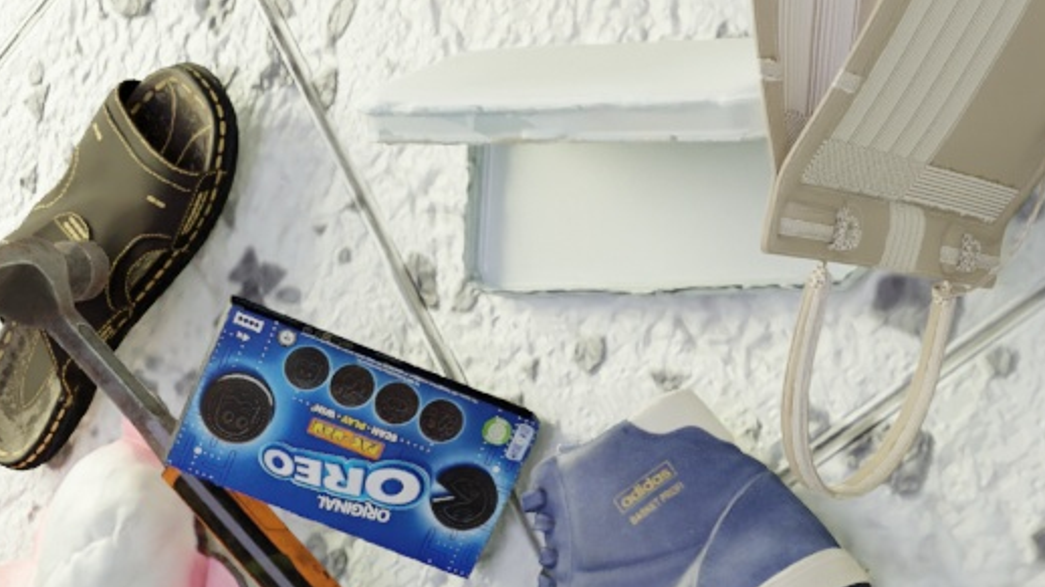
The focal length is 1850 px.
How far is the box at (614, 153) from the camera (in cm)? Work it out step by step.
Endpoints: (371, 130), (763, 114)
Actual span ≈ 16.5 cm
Span in the image = sqrt((763 - 371)^2 + (130 - 114)^2) = 392 px
Depth = focal length * actual span / span in the image = 1850 * 16.5 / 392 = 77.9 cm
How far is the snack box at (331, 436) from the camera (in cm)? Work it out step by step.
Endpoints: (198, 382), (509, 503)
Actual span ≈ 14.9 cm
Span in the image = sqrt((509 - 198)^2 + (503 - 382)^2) = 334 px
Depth = focal length * actual span / span in the image = 1850 * 14.9 / 334 = 82.5 cm
